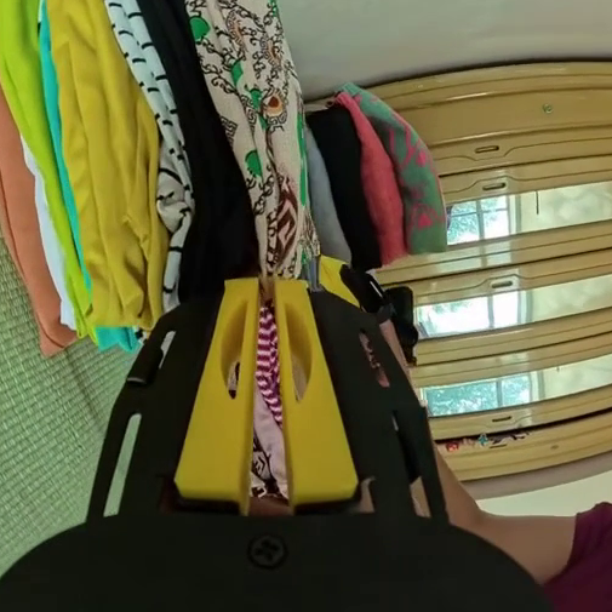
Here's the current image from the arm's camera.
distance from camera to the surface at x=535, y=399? 5.7 feet.
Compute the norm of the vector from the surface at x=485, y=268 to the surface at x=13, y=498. 6.1 feet.
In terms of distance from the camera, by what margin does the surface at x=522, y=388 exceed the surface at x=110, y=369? 4.3 feet.
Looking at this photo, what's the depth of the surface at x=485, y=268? 5.2 feet.
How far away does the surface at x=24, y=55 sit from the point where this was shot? 0.7 feet.
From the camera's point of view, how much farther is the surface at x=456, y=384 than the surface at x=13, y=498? 5.3 feet.
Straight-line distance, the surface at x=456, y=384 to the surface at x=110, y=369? 6.2 feet.
